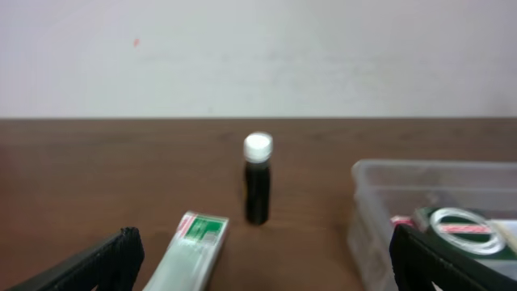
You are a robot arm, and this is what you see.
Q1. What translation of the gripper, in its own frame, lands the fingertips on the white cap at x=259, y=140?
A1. left by 0.1 in, down by 2.0 in, forward by 7.8 in

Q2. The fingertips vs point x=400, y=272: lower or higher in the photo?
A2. higher

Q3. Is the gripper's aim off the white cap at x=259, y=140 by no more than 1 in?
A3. no

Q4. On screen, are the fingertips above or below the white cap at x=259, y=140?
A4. below

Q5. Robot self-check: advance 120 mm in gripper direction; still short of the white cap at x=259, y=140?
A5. yes

